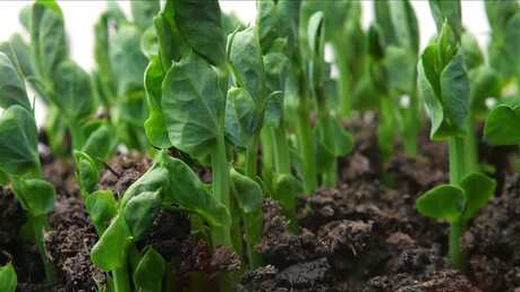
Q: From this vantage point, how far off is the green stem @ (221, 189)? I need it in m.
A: 0.370m
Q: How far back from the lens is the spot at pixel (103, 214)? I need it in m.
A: 0.369m
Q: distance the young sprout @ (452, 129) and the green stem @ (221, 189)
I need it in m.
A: 0.070m
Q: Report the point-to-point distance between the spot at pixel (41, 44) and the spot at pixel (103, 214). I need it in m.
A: 0.094m
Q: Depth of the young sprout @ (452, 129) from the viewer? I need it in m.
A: 0.396m
